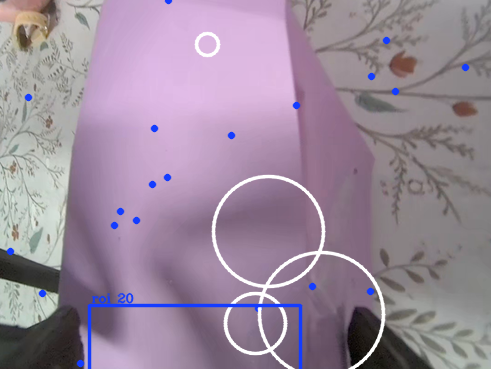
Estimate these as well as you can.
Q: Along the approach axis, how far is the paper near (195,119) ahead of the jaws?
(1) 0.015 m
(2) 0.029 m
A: 2
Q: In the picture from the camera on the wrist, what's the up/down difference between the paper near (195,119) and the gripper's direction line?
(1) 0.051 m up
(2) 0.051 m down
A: 1
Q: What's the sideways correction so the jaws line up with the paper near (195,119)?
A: 0.005 m to the left
